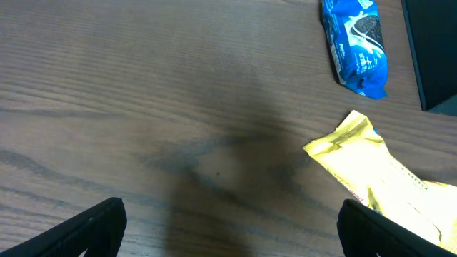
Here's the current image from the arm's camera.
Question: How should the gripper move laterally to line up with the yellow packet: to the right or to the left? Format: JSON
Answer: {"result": "right"}

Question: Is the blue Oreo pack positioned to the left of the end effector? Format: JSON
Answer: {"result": false}

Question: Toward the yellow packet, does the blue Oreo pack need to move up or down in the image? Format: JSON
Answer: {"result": "down"}

